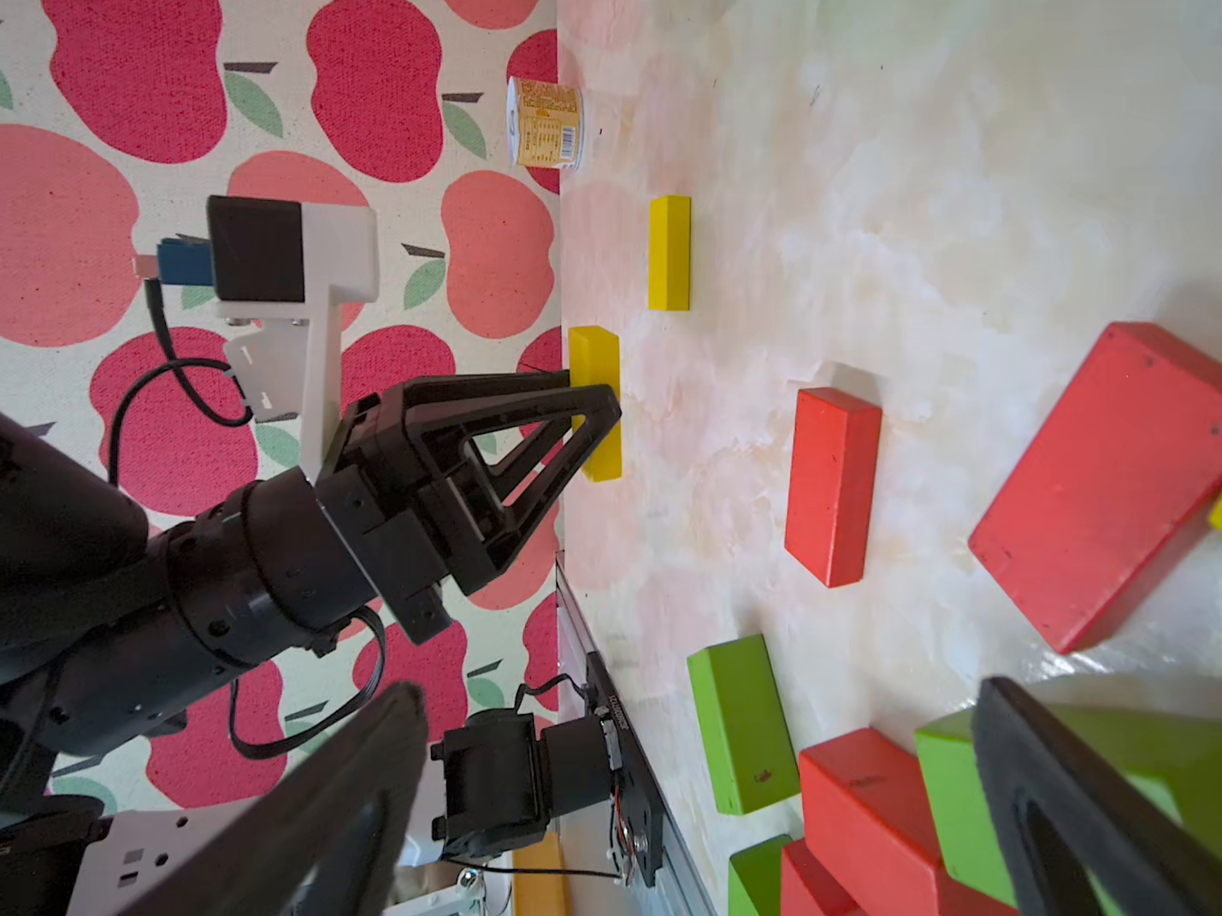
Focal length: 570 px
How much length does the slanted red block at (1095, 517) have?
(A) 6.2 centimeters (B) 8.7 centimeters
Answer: (A) 6.2 centimeters
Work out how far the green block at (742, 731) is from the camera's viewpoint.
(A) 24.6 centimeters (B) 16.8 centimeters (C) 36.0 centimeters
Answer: (A) 24.6 centimeters
